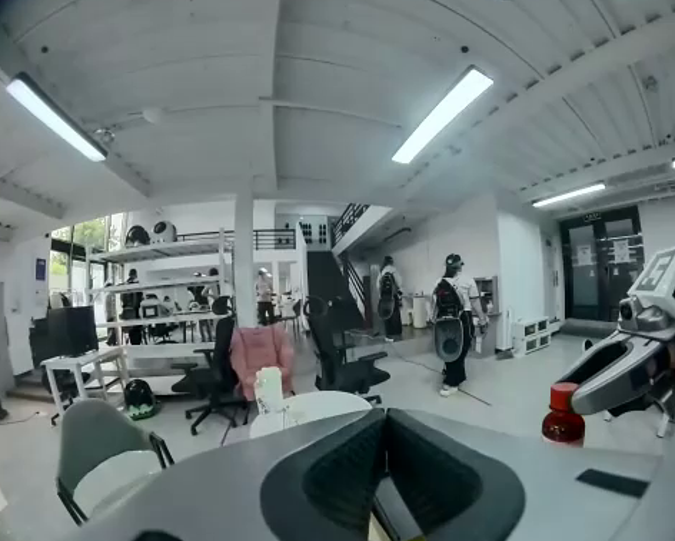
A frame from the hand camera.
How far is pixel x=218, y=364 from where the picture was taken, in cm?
approx. 173.3 cm
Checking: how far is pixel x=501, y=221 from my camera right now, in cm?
approx. 281.9 cm
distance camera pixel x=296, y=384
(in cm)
approx. 266.8 cm
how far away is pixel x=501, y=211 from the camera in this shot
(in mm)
approx. 2842 mm
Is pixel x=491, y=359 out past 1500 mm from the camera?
yes
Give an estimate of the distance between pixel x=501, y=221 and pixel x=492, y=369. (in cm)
approx. 232.7 cm
